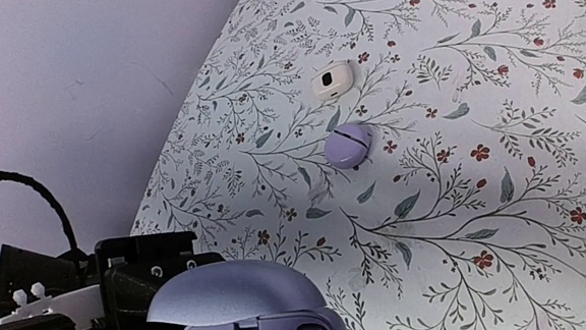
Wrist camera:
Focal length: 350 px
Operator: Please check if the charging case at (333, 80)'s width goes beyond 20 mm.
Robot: Yes.
